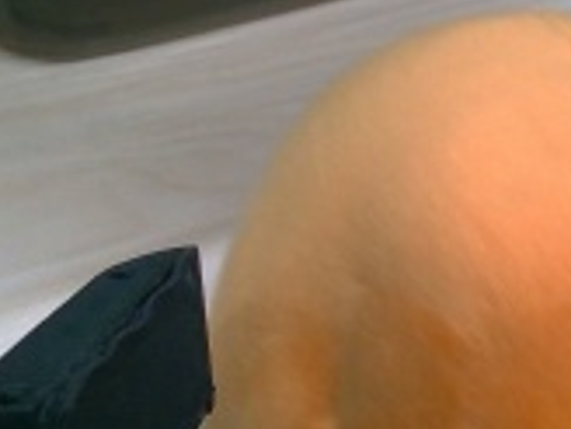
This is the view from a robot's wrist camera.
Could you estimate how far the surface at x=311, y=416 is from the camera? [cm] 9.6
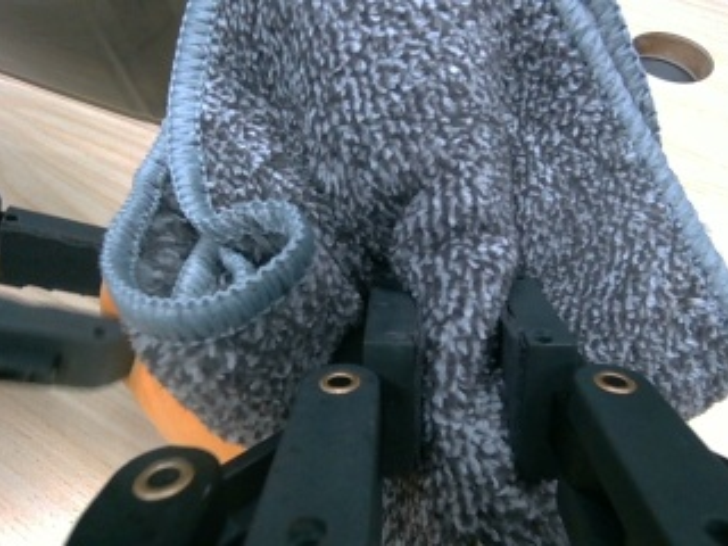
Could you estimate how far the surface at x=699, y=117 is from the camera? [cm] 25.5
